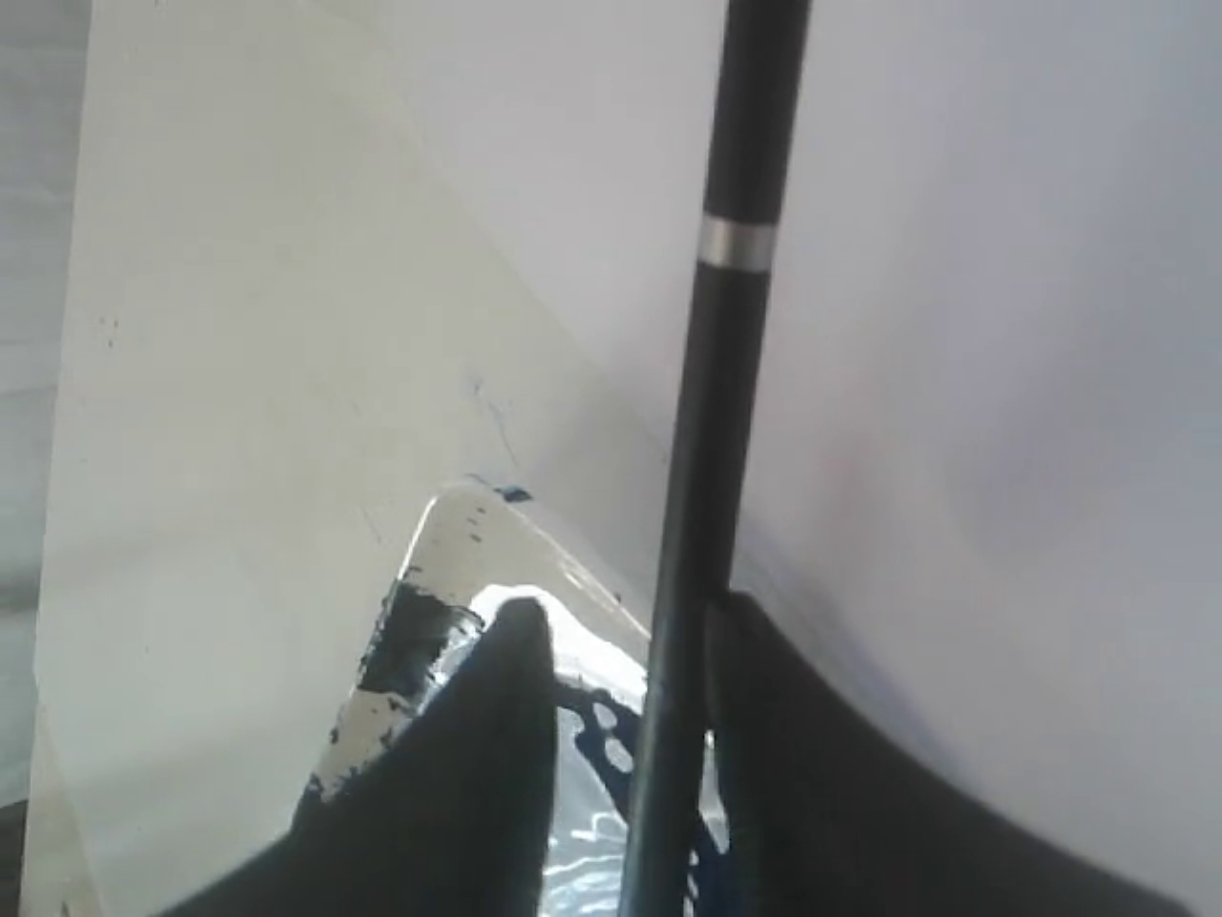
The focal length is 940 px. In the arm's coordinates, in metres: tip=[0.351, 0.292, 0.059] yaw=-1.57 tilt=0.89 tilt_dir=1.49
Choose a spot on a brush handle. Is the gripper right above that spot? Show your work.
Brush handle: pixel (766, 29)
Where the gripper would land: (682, 655)
Offset right in the image ≈ 0.003 m
Offset up in the image ≈ 0.079 m
Image right, in the arm's axes = (cos(yaw), sin(yaw)) = (cos(-1.57), sin(-1.57)) = (0.001, -1.000)
Image up, in the arm's axes = (-sin(yaw), cos(yaw)) = (1.000, 0.001)
Move = offset right × image right + offset up × image up = 0.003 × (0.001, -1.000) + 0.079 × (1.000, 0.001) = (0.079, -0.003) m
New position = tip + move = (0.351, 0.292) + (0.079, -0.003) = (0.430, 0.289) m
Length of the move = √(0.079² + (-0.003)²) = 0.079 m
Lined up (within 0.02 m)? 0.079 ≥ 0.02, so no
